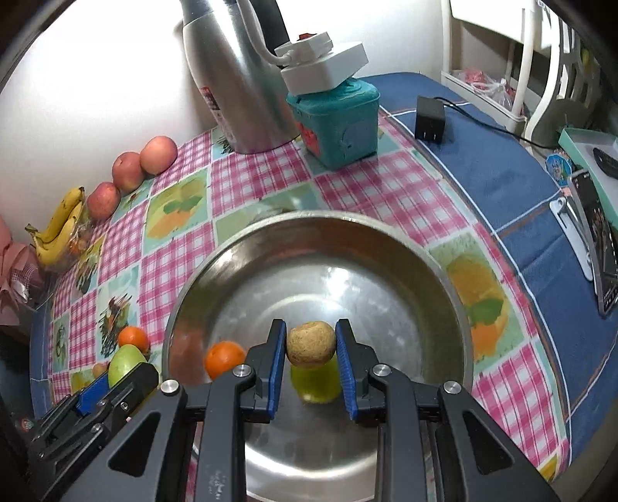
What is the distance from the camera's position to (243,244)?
19.8 centimetres

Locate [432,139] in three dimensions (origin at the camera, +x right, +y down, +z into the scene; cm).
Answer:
(15.7, -16.0, 23.9)

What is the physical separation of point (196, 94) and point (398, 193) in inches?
15.31

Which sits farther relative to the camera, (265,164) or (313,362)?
(265,164)

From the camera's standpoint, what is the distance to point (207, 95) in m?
0.219

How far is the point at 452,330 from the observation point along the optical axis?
0.439ft

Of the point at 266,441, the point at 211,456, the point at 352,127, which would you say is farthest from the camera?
the point at 352,127

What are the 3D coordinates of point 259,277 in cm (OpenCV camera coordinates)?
(-4.4, 1.0, 21.0)

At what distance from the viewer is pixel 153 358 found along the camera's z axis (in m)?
0.201

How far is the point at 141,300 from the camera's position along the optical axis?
0.772 ft

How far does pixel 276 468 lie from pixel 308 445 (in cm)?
3.4

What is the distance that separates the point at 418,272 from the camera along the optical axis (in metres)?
0.159

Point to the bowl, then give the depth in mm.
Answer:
(309,220), 190 mm

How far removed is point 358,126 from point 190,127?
0.343 meters

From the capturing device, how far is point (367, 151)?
0.799ft

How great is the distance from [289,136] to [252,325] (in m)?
0.250

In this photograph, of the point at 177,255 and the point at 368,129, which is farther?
the point at 177,255

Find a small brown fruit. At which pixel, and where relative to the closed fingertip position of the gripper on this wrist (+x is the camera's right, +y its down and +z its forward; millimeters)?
(311, 344), offset (0, 0, -24)

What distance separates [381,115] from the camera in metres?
0.287

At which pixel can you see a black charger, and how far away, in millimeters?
(430, 118), 215 millimeters
